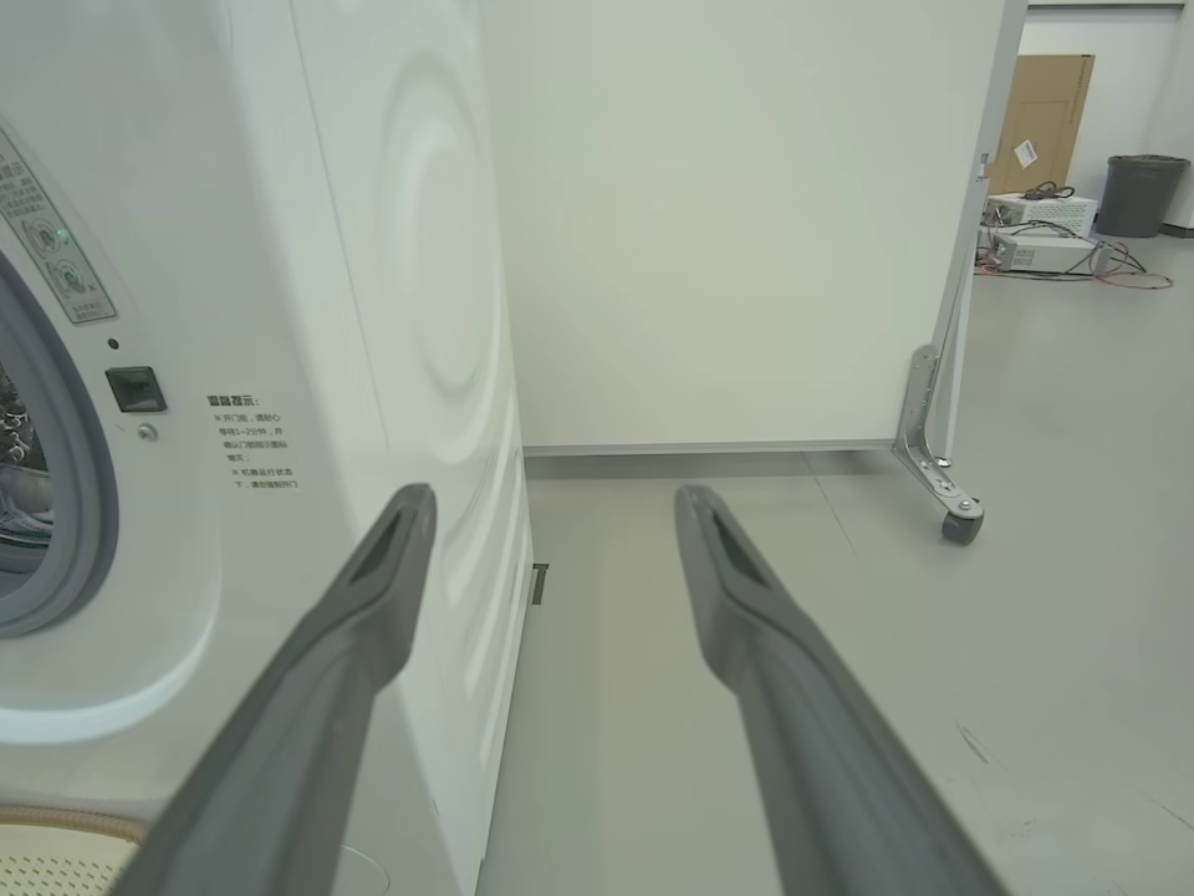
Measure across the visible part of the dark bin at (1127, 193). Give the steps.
True size ≈ 27.4 cm
Edge pixels: (1104, 188), (1170, 202)
Size in pixels = √((1170 - 1104)² + (202 - 188)²) = 67 px
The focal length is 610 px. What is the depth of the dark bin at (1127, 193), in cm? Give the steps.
Distance = focal length × true size / size in pixels = 610 × 27.4 / 67 = 249.5 cm
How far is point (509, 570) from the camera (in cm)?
66.3
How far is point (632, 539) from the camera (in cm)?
94.6
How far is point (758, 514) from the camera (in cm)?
97.1
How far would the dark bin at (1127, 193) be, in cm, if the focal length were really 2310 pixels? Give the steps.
Distance = focal length × true size / size in pixels = 2310 × 27.4 / 67 = 944.7 cm
